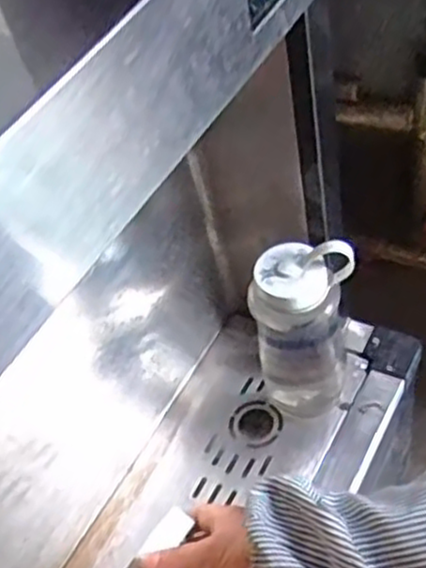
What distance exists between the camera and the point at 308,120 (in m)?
0.609

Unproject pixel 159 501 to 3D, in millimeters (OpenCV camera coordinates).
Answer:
(-52, 217, 743)

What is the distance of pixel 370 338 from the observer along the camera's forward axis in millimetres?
817

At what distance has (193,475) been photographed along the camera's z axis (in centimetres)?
75.9

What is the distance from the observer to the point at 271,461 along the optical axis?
75.3 cm

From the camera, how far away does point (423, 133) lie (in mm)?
1445

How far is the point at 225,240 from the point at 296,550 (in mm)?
464

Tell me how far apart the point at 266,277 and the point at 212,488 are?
0.235 meters

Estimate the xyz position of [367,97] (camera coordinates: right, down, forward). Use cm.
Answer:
(30.3, -36.5, 145.6)

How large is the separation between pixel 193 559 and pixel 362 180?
1.223 m

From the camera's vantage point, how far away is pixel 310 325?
0.695 metres

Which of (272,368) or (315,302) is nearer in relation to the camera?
(315,302)

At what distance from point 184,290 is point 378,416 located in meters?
0.242

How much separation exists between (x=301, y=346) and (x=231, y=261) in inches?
6.22

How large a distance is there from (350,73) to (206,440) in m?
0.915

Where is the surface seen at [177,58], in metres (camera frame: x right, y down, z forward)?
(-0.015, -0.102, 0.348)

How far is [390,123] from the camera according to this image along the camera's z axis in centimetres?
146.7

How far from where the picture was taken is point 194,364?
84.8 centimetres

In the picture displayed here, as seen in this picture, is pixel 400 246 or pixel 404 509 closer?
pixel 404 509

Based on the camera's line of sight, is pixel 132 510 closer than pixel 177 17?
No

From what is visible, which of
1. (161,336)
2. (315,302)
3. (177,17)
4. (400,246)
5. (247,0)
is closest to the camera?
(177,17)

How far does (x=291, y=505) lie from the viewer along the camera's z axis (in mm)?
453

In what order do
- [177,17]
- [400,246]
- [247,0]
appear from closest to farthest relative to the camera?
[177,17], [247,0], [400,246]
